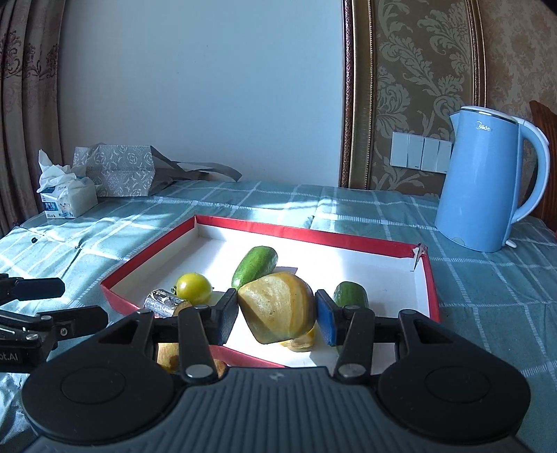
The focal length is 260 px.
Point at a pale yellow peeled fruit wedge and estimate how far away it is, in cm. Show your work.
Pixel: (277, 304)
Edges: (245, 320), (313, 293)
Span in pixels = √((313 - 245)² + (320 - 293)²) = 73 px
Physical span ≈ 3.7 cm
Distance = focal length × physical span / span in pixels = 260 × 3.7 / 73 = 13.2 cm
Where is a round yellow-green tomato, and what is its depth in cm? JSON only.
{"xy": [194, 288], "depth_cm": 23.0}
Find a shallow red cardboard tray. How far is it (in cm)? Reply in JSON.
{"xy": [209, 246], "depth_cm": 35.1}
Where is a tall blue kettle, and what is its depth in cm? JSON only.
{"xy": [478, 209], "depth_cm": 32.4}
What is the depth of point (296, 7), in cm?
52.1
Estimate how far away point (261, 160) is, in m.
0.73
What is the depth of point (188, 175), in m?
0.64
